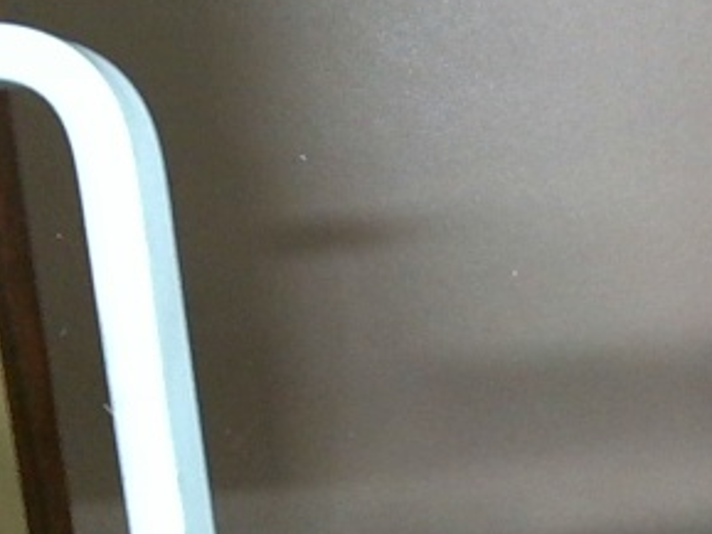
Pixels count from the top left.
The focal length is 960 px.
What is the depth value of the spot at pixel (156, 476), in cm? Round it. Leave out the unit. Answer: 13
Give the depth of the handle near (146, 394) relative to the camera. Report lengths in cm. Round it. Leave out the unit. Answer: 13
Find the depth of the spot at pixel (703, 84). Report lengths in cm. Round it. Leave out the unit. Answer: 26
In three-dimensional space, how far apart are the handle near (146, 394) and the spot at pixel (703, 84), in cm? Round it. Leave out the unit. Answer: 19
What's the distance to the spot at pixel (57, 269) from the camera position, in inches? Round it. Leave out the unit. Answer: 12
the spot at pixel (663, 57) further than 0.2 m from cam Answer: yes
